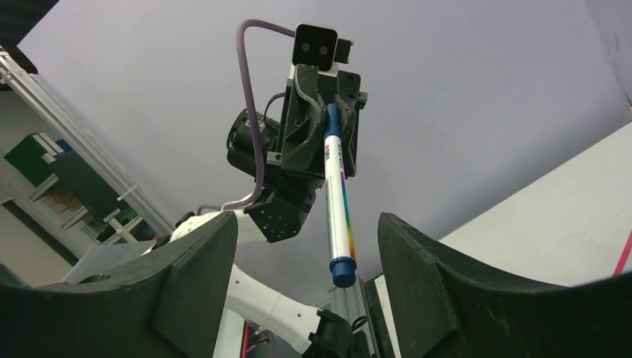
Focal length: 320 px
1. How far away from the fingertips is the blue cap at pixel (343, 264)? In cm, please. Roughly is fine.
3
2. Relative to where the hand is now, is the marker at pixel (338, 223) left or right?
right
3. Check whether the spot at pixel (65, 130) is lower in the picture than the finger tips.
no
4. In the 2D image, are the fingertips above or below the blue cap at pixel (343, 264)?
above
